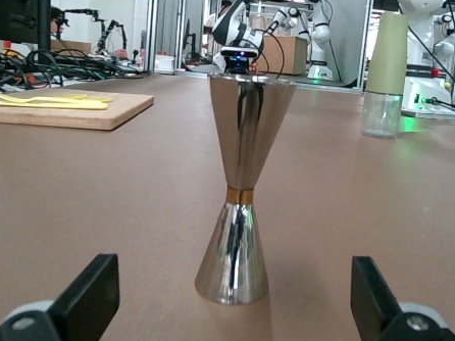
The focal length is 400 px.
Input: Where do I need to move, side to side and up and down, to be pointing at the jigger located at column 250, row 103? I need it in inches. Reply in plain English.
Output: Adjust 0.2 inches to the right and 2.5 inches up.
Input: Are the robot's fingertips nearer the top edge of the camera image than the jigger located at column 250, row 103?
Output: No.
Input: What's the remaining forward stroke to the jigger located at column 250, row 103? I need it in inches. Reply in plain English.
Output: Estimated 1.1 inches.
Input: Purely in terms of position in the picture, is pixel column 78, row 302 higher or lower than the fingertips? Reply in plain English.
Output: Pixel column 78, row 302 is lower in the picture.
